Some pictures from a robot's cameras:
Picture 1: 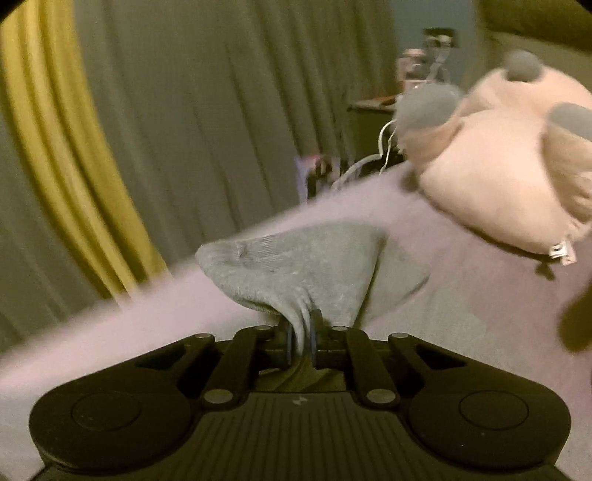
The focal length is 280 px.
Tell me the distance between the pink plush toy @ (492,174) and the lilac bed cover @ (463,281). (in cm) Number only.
11.8
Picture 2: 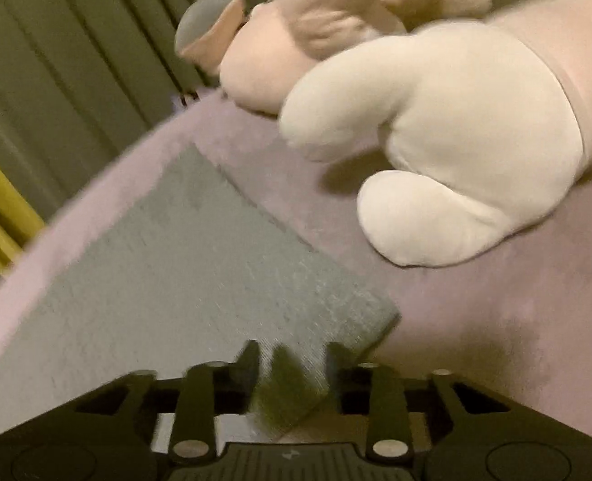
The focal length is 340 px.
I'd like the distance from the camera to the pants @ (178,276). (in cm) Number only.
22.4
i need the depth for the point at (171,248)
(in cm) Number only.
24.4
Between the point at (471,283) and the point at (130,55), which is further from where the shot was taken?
point at (130,55)
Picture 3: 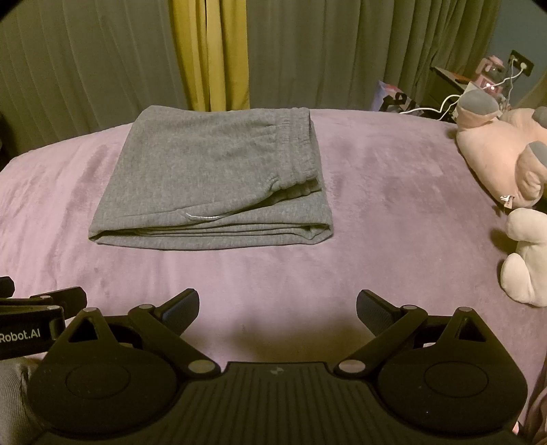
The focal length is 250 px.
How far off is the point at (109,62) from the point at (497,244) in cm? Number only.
148.2
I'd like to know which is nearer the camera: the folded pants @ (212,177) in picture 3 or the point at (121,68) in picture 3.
folded pants @ (212,177) in picture 3
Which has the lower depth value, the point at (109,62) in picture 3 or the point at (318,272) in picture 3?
point at (318,272) in picture 3
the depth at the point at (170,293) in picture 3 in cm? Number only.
27.4
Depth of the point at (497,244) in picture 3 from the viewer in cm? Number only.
31.3
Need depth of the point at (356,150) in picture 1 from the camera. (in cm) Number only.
112.0
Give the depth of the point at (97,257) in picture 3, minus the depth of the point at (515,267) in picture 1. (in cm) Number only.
6.1
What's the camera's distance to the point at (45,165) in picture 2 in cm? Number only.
85.8
